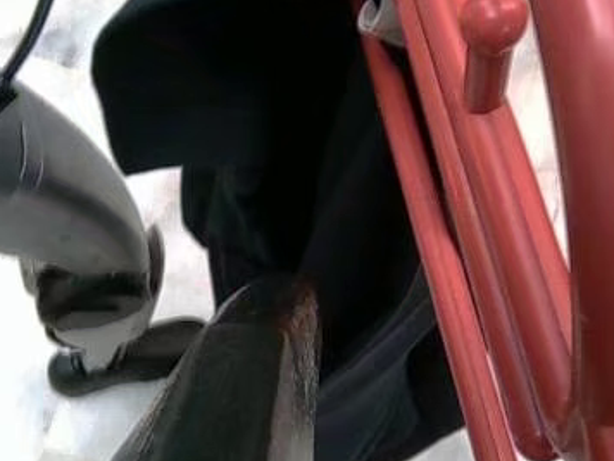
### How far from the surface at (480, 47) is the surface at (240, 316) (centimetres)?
~4.1 cm

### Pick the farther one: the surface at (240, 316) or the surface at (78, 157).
The surface at (78, 157)

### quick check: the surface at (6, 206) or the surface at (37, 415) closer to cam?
The surface at (6, 206)

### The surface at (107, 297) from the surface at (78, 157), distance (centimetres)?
~13.0 cm

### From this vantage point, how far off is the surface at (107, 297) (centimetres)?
~49.4 cm

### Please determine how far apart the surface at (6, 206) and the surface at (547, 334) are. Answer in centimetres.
~33.8 cm

